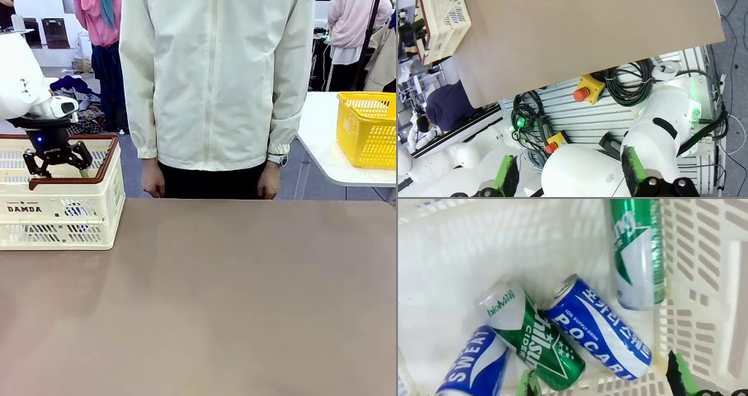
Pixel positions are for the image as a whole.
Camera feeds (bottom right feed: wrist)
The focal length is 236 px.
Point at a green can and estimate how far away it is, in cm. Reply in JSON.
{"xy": [639, 240], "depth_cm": 21.6}
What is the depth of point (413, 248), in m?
0.218
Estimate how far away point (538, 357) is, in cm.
23.1
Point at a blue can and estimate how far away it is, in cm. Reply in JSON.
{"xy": [600, 329], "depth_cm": 23.3}
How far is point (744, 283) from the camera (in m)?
0.136
